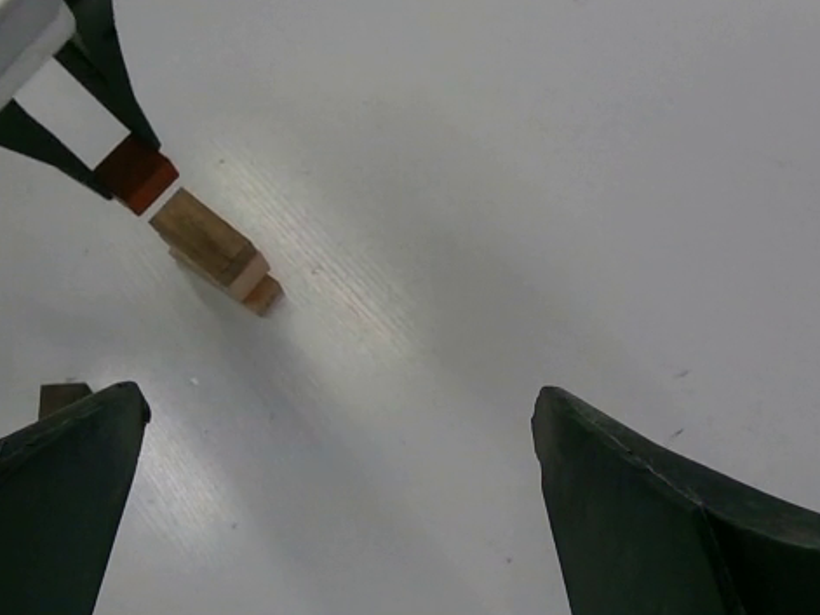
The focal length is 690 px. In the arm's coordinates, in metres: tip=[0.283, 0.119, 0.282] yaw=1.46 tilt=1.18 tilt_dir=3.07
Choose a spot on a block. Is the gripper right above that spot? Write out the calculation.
Block: at (134, 171)
Where the gripper would land: (399, 481)
Gap right in the image ≈ -0.115 m
Gap up in the image ≈ 0.132 m
Image right, in the arm's axes = (cos(yaw), sin(yaw)) = (cos(1.46), sin(1.46)) = (0.111, 0.994)
Image up, in the arm's axes = (-sin(yaw), cos(yaw)) = (-0.994, 0.111)
Move = gap right × image right + gap up × image up = -0.115 × (0.111, 0.994) + 0.132 × (-0.994, 0.111) = (-0.144, -0.100) m
Goal = tip + move = (0.283, 0.119) + (-0.144, -0.100) = (0.139, 0.019) m
Length of the move = √((-0.144)² + (-0.100)²) = 0.175 m
Lined up (within 0.02 m)? 0.175 ≥ 0.02, so no
